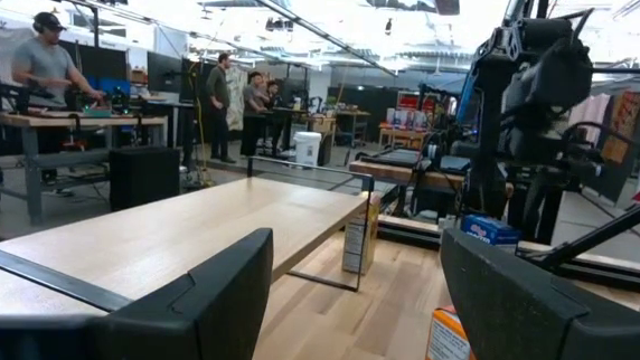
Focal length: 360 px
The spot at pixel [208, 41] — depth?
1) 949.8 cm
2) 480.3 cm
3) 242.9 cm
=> 2) 480.3 cm
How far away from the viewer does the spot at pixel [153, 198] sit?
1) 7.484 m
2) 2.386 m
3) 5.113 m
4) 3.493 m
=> 4) 3.493 m
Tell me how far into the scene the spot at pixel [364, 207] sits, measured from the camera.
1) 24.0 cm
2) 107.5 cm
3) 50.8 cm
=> 3) 50.8 cm
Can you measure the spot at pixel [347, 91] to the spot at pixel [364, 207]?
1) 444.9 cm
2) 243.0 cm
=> 1) 444.9 cm
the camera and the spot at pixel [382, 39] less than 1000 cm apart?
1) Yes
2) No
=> 1) Yes
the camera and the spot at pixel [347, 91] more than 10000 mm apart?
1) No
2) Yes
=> 1) No
